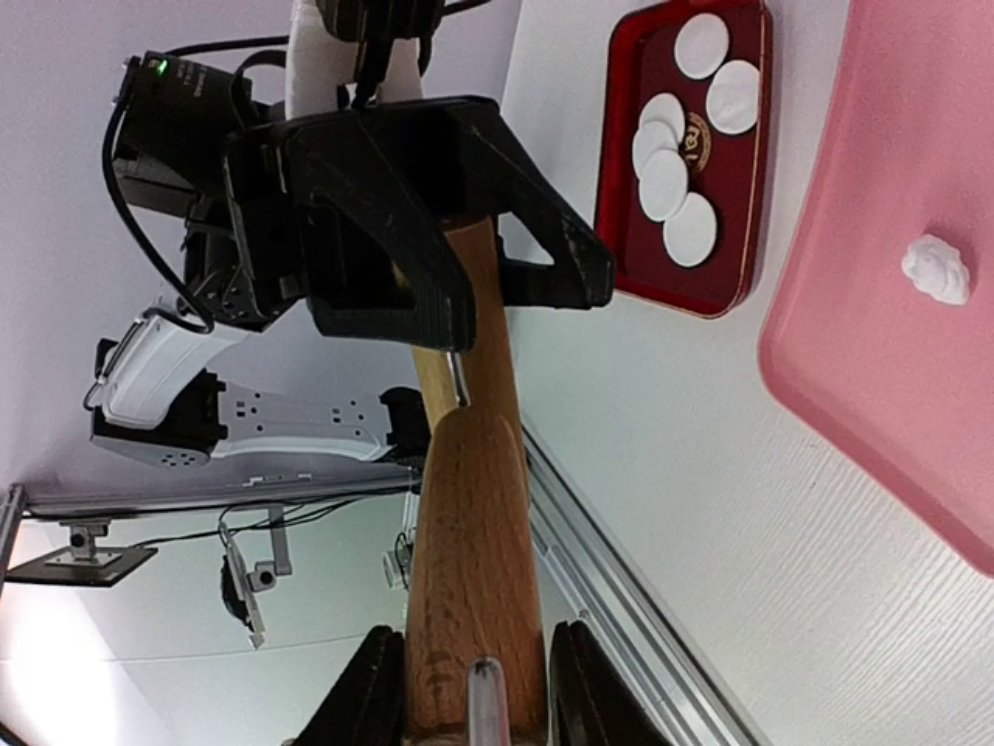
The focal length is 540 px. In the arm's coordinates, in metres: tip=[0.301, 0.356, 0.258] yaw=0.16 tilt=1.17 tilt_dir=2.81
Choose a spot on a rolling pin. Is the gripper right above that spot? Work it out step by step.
Rolling pin: at (474, 586)
Spot straight below the gripper: (938, 467)
Gap right in the image ≈ 0.004 m
Gap up in the image ≈ 0.014 m, after correcting for the viewing angle (in raw pixels, the point is below the landing spot)
Image right, in the arm's axes = (cos(yaw), sin(yaw)) = (cos(0.16), sin(0.16)) = (0.987, 0.159)
Image up, in the arm's axes = (-sin(yaw), cos(yaw)) = (-0.159, 0.987)
Move = gap right * image right + gap up * image up = 0.004 * (0.987, 0.159) + 0.014 * (-0.159, 0.987) = (0.002, 0.014) m
Goal = tip + move = (0.301, 0.356) + (0.002, 0.014) = (0.303, 0.370) m
Length of the move = sqrt(0.002^2 + 0.014^2) = 0.014 m
Lined up (within 0.02 m)? 0.014 < 0.02, so yes
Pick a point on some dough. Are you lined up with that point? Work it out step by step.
Dough: at (702, 39)
Spot straight below the gripper: (938, 467)
Gap right in the image ≈ -0.139 m
Gap up in the image ≈ 0.296 m
Image right, in the arm's axes = (cos(yaw), sin(yaw)) = (cos(0.16), sin(0.16)) = (0.987, 0.159)
Image up, in the arm's axes = (-sin(yaw), cos(yaw)) = (-0.159, 0.987)
Move = gap right * image right + gap up * image up = -0.139 * (0.987, 0.159) + 0.296 * (-0.159, 0.987) = (-0.184, 0.270) m
Goal = tip + move = (0.301, 0.356) + (-0.184, 0.270) = (0.117, 0.626) m
Length of the move = sqrt((-0.184)^2 + 0.270^2) = 0.327 m
Lined up (within 0.02 m)? 0.327 >= 0.02, so no
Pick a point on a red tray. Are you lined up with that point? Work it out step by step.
Red tray: at (643, 70)
Spot straight below the gripper: (938, 467)
Gap right in the image ≈ -0.211 m
Gap up in the image ≈ 0.303 m
Image right, in the arm's axes = (cos(yaw), sin(yaw)) = (cos(0.16), sin(0.16)) = (0.987, 0.159)
Image up, in the arm's axes = (-sin(yaw), cos(yaw)) = (-0.159, 0.987)
Move = gap right * image right + gap up * image up = -0.211 * (0.987, 0.159) + 0.303 * (-0.159, 0.987) = (-0.256, 0.266) m
Goal = tip + move = (0.301, 0.356) + (-0.256, 0.266) = (0.045, 0.622) m
Length of the move = sqrt((-0.256)^2 + 0.266^2) = 0.369 m
Lined up (within 0.02 m)? 0.369 >= 0.02, so no
